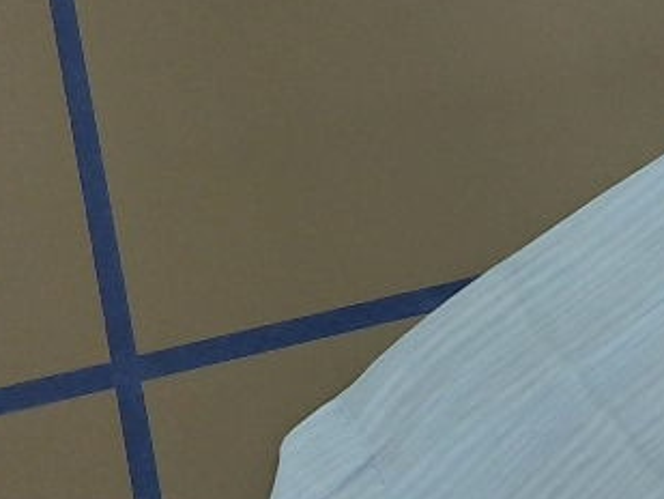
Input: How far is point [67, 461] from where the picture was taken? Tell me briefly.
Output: Roughly 38.8 centimetres.
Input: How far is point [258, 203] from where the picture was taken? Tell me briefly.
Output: Roughly 40.4 centimetres.
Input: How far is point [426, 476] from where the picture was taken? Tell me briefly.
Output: Roughly 38.5 centimetres.
